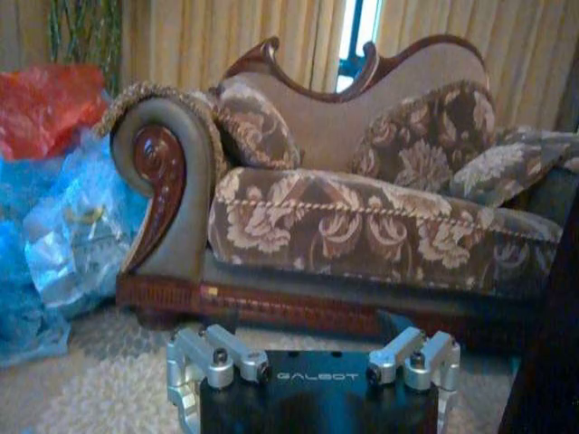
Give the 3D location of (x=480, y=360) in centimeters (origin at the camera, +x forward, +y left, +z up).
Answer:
(120.3, -77.2, -43.1)

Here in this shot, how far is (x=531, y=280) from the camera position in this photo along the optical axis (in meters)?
1.00

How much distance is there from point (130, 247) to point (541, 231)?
1.43 metres

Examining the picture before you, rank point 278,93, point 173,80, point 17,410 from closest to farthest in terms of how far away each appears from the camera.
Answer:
point 17,410
point 278,93
point 173,80

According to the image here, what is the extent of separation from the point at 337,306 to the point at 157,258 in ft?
2.05

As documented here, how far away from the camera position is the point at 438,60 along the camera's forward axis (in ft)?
5.94

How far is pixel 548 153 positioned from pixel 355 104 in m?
0.96

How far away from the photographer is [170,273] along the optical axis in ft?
3.19

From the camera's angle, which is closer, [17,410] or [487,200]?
[17,410]

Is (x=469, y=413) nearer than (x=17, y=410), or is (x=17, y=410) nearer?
(x=17, y=410)

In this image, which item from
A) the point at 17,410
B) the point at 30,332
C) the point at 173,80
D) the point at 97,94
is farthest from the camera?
the point at 173,80

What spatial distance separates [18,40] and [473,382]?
2807 millimetres

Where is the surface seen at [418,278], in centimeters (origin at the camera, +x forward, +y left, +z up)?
(94.8, -40.4, -14.0)

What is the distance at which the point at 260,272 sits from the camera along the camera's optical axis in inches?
39.76

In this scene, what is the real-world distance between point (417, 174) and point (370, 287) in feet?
2.28

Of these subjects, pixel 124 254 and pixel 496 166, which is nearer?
pixel 124 254

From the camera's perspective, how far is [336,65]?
227.9 cm

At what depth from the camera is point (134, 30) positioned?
2.19 meters

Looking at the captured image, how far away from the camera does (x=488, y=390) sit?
1071 mm

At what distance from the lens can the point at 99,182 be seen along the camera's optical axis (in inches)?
39.76

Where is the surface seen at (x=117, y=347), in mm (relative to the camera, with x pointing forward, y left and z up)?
(930, 561, -302)

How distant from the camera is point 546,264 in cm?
100.3

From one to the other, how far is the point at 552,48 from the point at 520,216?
233.2 centimetres
